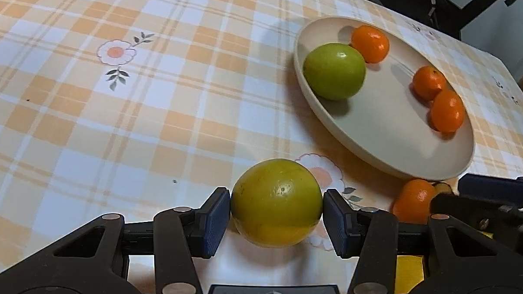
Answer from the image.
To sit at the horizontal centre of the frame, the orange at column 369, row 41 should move left.
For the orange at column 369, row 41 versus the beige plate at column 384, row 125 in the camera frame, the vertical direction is up.
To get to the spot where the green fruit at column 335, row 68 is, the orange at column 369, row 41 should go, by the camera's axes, 49 mm left, 40 mm down and 72 mm back.
